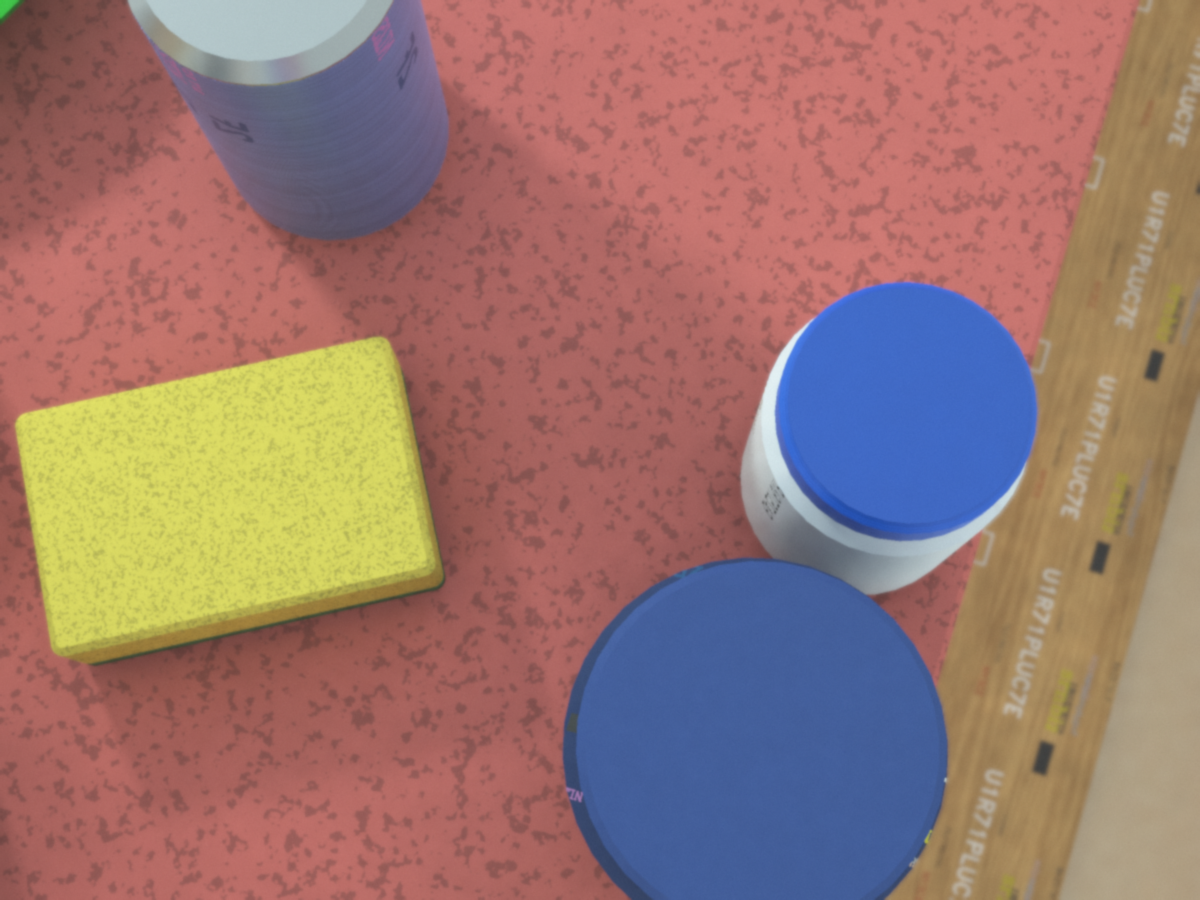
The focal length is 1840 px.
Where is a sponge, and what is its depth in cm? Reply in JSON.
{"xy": [228, 503], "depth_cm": 48.5}
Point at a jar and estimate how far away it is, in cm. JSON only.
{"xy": [888, 435], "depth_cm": 41.9}
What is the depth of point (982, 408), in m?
0.42
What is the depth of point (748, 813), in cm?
38.4
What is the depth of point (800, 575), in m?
0.39
